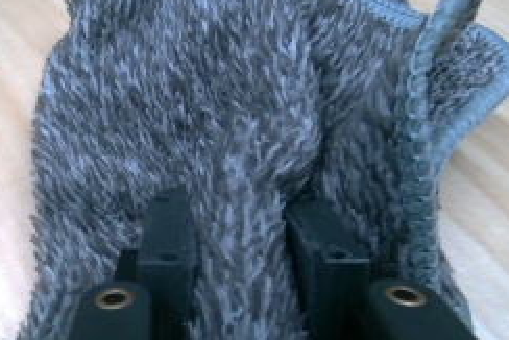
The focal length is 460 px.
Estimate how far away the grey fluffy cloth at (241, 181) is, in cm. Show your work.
Real size: about 8.4 cm
Edges: (34, 158), (434, 203)
Apparent size = sqrt((434 - 34)^2 + (203 - 158)^2) = 403 px
Depth = focal length * real size / apparent size = 460 * 8.4 / 403 = 9.6 cm
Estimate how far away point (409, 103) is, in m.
0.084
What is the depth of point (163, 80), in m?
0.114
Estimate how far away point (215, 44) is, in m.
0.115
